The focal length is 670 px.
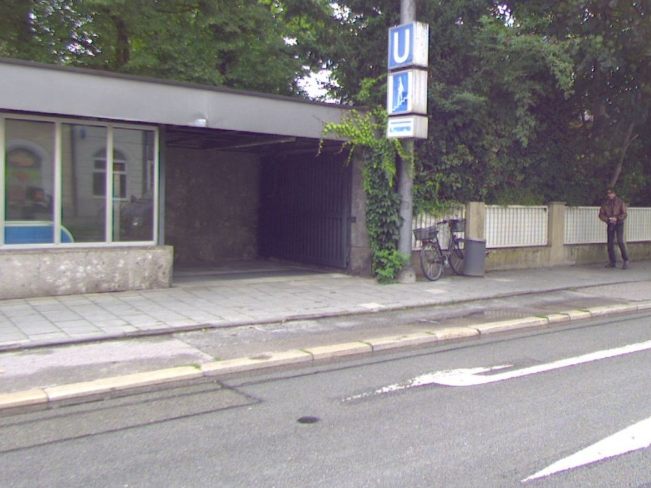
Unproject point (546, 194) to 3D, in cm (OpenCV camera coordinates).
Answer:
(523, -112, 1518)

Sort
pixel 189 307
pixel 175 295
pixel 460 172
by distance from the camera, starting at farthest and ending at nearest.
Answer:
pixel 460 172
pixel 175 295
pixel 189 307

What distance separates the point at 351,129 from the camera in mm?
11587

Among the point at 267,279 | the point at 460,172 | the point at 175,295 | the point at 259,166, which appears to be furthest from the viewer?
the point at 259,166

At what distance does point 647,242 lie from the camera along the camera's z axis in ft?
57.1

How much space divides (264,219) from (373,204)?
408 centimetres

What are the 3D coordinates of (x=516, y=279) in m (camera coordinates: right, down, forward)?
(3.67, 0.67, 12.49)

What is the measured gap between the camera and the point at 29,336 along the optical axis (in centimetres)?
738

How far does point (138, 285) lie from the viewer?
10.4m

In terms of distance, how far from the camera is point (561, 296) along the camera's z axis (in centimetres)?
1090

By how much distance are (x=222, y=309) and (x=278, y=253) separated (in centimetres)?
580

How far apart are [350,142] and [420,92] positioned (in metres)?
1.55

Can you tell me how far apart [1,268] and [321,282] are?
4.74m

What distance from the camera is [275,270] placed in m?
13.0

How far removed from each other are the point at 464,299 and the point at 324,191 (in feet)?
13.4

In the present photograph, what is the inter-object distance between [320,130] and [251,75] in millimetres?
3649

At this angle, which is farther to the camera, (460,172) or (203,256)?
(203,256)

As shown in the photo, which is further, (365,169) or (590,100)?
(590,100)

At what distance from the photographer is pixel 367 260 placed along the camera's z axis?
1229 centimetres

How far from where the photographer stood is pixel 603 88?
13.9 metres

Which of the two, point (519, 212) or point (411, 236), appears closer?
point (411, 236)

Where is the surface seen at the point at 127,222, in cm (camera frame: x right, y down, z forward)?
(-401, -44, 1427)

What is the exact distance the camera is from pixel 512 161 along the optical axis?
46.9 ft
